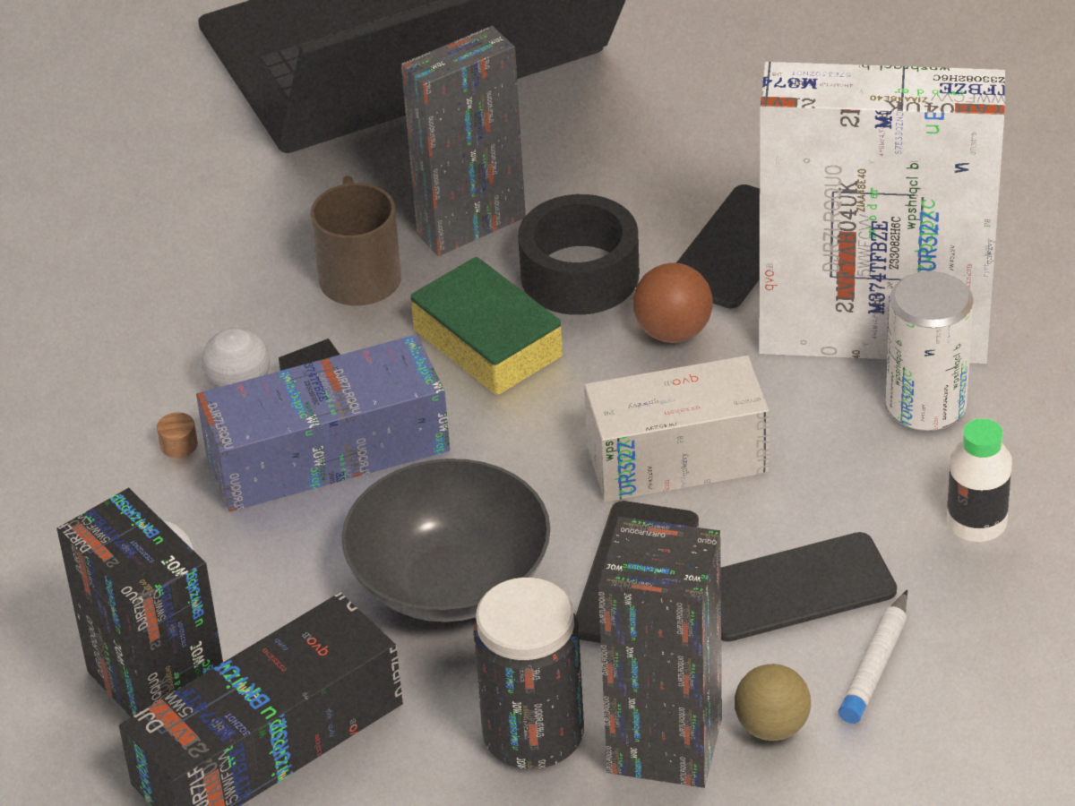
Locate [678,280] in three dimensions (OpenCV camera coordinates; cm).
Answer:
(11.7, -10.1, 265.6)

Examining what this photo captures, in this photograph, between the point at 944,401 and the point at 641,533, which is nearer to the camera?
the point at 641,533

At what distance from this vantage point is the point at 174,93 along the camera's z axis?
297.3 centimetres

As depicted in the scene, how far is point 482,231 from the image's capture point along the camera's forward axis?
2.802 m

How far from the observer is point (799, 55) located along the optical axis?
2.972m

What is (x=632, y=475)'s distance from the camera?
8.369ft

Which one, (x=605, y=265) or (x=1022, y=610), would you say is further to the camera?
(x=605, y=265)

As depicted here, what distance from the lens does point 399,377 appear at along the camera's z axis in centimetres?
258.1

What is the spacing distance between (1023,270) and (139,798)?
900mm

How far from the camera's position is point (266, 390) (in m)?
2.578

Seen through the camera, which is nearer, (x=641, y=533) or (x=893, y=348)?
(x=641, y=533)

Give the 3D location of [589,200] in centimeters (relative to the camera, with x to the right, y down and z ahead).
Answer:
(4.4, -17.5, 276.2)

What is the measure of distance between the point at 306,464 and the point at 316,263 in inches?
9.88

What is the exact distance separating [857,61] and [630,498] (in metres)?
0.598

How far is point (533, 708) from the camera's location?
2.317 meters

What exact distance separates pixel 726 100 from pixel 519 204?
0.247 meters

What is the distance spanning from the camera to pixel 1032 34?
2979mm

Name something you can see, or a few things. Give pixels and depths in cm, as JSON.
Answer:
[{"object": "ball", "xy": [673, 303], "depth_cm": 265.1}]
